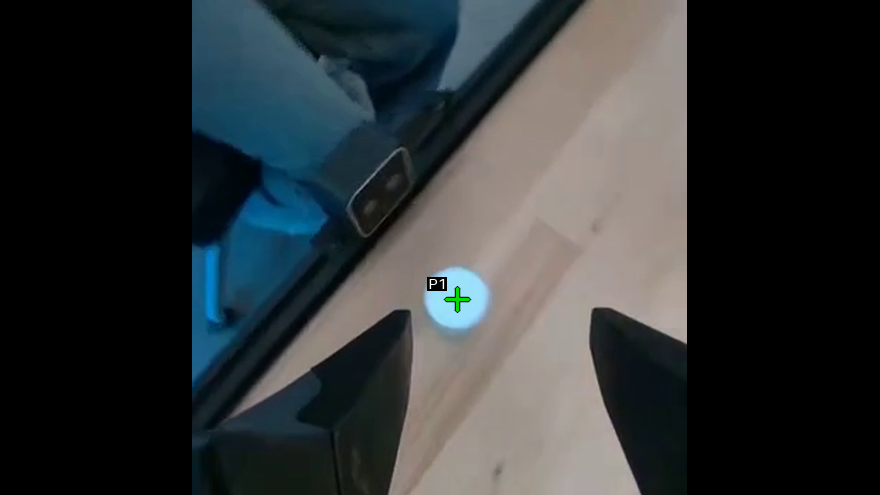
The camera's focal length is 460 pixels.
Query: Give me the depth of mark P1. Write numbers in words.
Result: Eight inches
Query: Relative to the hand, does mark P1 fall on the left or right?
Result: Left
